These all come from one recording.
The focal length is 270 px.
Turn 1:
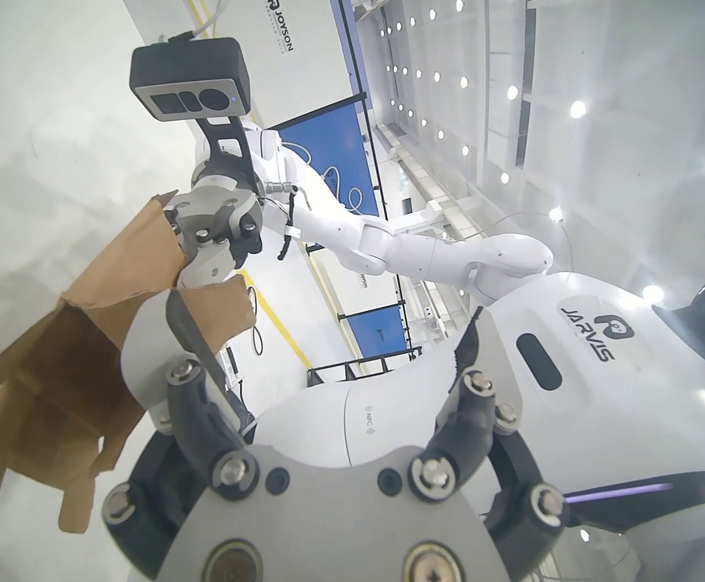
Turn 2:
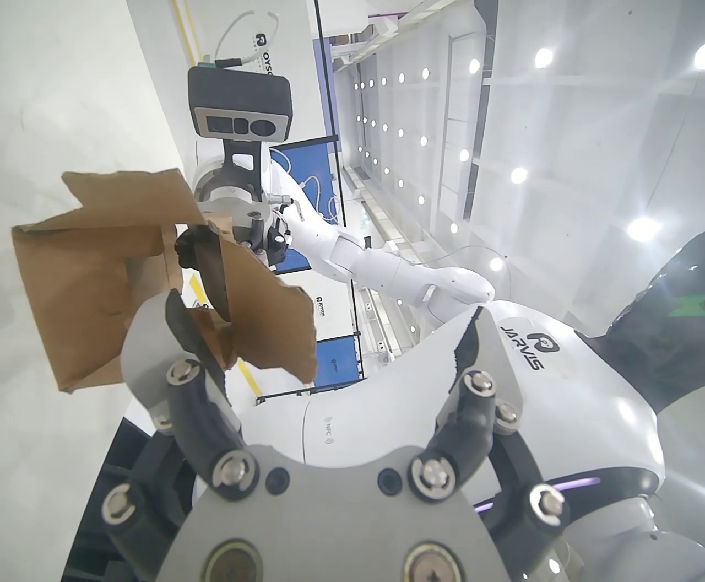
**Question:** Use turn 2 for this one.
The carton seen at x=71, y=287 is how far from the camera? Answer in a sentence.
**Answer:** Seen from the camera, the carton seen at x=71, y=287 lies at a depth of 0.4 feet.

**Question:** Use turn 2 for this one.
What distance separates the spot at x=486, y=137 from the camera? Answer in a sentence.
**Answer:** The distance between the camera and the spot at x=486, y=137 comes out to 14.0 feet.

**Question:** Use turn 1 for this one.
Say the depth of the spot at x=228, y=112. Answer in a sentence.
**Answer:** The picture puts the spot at x=228, y=112 at a depth of 0.6 feet.

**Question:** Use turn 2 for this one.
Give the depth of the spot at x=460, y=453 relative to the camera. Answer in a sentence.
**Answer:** The camera sees the spot at x=460, y=453 at a depth of 0.2 feet.

